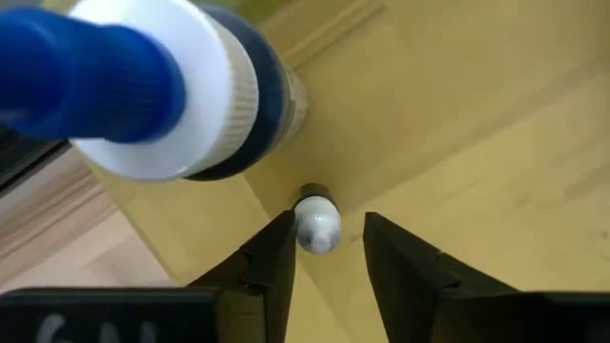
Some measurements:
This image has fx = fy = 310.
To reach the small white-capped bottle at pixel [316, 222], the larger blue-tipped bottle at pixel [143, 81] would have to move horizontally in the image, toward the right.
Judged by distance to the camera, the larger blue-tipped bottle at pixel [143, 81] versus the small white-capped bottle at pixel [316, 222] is closer.
